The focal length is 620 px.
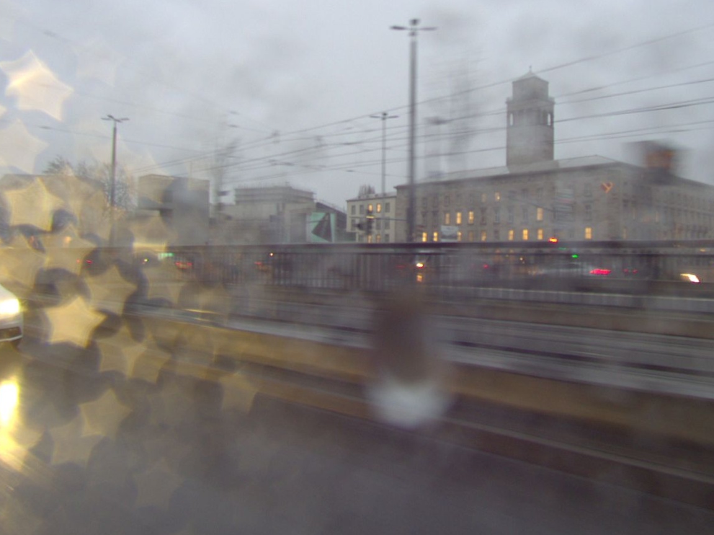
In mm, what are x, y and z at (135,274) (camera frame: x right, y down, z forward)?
(-3519, 99, 10074)

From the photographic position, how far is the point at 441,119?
13.9 metres

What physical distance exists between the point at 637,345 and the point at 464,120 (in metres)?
6.41

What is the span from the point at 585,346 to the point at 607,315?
71cm

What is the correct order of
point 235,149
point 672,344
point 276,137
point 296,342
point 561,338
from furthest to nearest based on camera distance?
point 276,137, point 235,149, point 296,342, point 561,338, point 672,344

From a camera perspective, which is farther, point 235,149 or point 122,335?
point 235,149

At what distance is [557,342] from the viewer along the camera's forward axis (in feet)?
35.3

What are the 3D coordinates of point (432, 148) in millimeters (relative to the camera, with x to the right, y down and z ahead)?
(1990, -3034, 16042)

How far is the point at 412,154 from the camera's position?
35.3 metres

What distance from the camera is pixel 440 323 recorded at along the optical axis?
1246 cm

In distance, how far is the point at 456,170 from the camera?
45.6 ft

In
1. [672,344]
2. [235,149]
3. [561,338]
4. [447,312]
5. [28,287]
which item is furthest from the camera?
[235,149]

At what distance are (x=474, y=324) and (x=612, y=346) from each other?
268cm

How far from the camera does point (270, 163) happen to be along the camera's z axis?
1146 inches

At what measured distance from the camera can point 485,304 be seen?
13577 mm

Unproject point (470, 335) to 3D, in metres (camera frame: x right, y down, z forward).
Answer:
(2.22, 1.26, 11.96)

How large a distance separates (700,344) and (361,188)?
965 inches

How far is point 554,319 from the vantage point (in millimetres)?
10799

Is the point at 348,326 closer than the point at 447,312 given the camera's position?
No

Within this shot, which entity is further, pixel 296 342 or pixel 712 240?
pixel 712 240

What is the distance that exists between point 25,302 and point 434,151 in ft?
30.0

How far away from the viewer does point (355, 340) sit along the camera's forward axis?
1427 centimetres

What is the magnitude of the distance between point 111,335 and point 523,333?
22.8 ft
